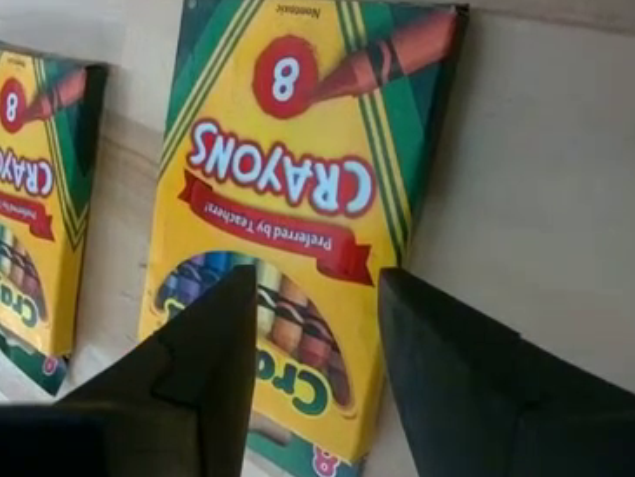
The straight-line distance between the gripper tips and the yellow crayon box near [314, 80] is 5 cm.
